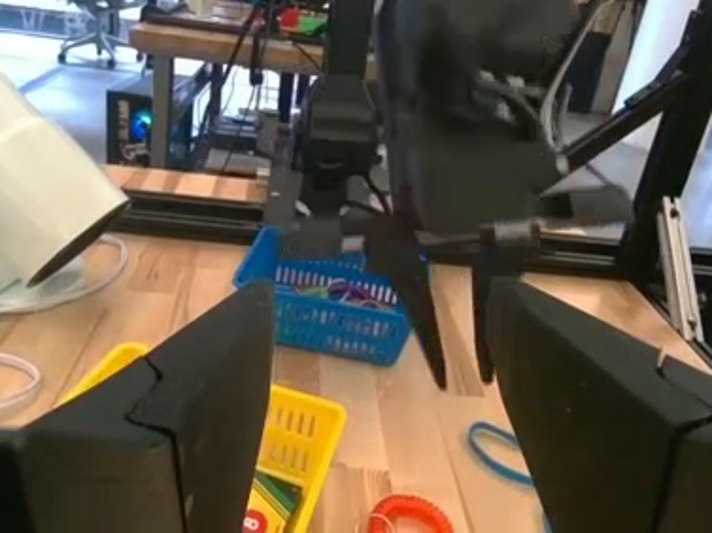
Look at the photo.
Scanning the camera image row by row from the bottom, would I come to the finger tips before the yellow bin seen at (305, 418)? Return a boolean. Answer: false
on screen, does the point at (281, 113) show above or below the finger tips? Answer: above
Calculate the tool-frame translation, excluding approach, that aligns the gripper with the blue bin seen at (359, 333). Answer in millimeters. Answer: 10 millimeters right; 211 millimeters down
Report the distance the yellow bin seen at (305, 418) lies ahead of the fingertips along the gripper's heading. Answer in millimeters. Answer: ~203 millimeters
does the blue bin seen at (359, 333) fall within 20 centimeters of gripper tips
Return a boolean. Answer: false
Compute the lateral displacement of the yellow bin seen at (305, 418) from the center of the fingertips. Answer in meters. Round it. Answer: 0.03 meters left
